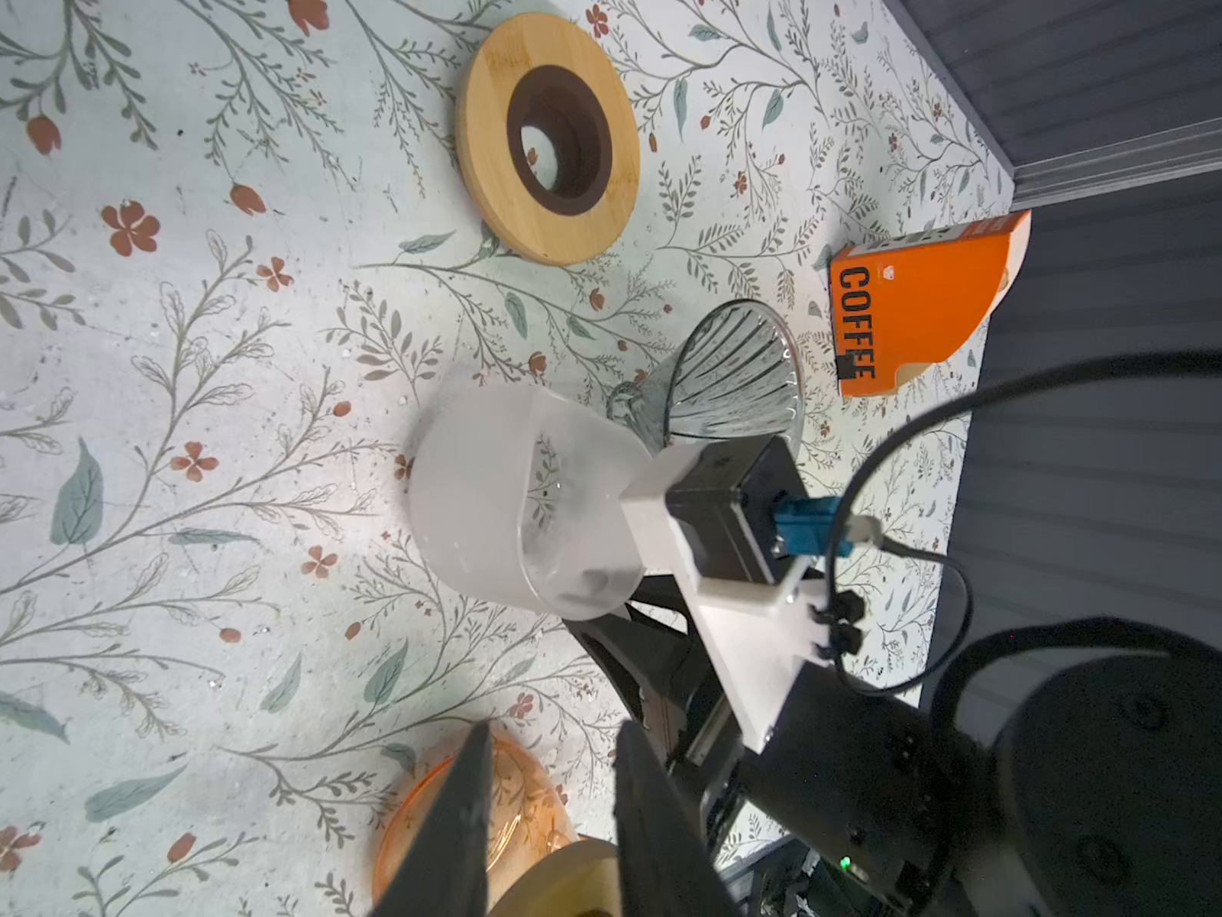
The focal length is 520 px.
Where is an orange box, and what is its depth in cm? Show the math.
Position in the image: (921, 302)
Endpoints: (921, 239), (947, 359)
Size in pixels = √((947 − 921)² + (359 − 239)²) = 123 px
Real size ≈ 8.6 cm
Distance = focal length × real size / size in pixels = 520 × 8.6 / 123 = 36.4 cm
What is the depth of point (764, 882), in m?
0.483
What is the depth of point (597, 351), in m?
0.304
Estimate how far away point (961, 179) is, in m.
0.549
